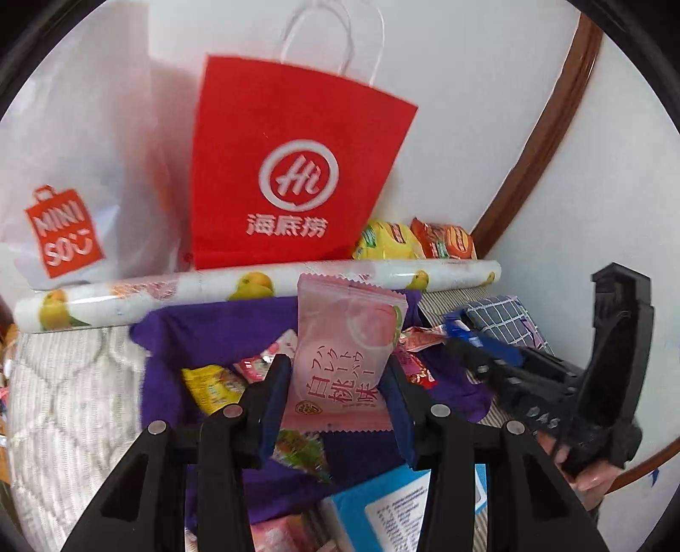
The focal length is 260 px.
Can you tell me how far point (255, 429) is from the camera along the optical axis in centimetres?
6.9

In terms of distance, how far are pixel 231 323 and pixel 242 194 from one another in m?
0.137

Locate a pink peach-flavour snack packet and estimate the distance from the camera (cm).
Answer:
[340,340], 10.6 cm

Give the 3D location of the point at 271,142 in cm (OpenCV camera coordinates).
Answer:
(-6.0, -14.4, 21.0)

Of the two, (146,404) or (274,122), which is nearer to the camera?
(146,404)

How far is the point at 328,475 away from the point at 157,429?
0.153 meters

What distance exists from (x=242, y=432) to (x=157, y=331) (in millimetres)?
195

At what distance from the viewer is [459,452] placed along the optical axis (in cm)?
5.6

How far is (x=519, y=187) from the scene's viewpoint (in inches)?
20.08

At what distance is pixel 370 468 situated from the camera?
0.208 meters

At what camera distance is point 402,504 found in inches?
5.73

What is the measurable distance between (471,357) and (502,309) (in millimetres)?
366

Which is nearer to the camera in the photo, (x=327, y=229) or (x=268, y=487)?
(x=268, y=487)

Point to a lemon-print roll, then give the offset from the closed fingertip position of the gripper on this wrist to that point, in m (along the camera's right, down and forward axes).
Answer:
(255, 289), offset (-0.085, -0.041, 0.138)

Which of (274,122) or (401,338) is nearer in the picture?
(274,122)

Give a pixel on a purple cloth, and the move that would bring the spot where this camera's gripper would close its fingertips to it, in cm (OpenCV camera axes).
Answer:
[213,323], offset (-13.0, -0.5, 12.4)

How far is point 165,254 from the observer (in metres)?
0.263

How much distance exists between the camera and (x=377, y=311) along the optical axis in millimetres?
105

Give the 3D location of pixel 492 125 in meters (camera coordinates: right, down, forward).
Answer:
(0.329, -0.355, 0.387)

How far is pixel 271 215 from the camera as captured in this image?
0.278 metres

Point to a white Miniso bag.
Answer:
(77, 204)

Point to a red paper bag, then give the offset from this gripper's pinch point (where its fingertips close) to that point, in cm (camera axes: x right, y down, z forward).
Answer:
[293, 170], offset (-4.3, -16.2, 11.3)
